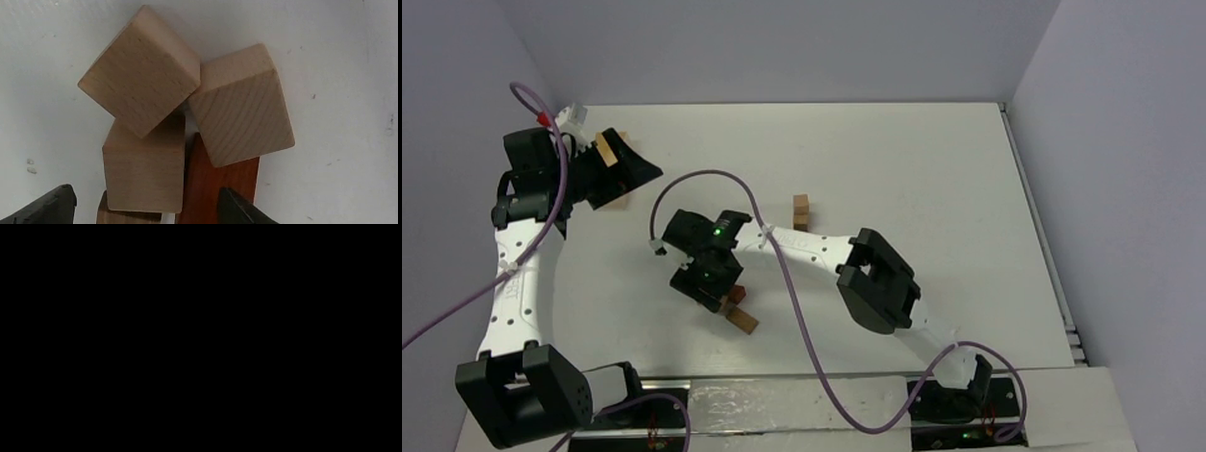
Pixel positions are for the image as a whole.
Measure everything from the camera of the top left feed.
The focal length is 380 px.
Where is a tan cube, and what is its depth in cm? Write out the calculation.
Pixel: (139, 73)
Endpoints: (111, 44), (180, 103)
Span in the image = sqrt((180 - 111)^2 + (103 - 44)^2) = 91 px
True span: about 2.9 cm
Distance from the camera = focal length * true span / span in the image = 380 * 2.9 / 91 = 12.1 cm
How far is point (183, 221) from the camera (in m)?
0.158
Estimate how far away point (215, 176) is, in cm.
16.1
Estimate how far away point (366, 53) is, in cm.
14.0
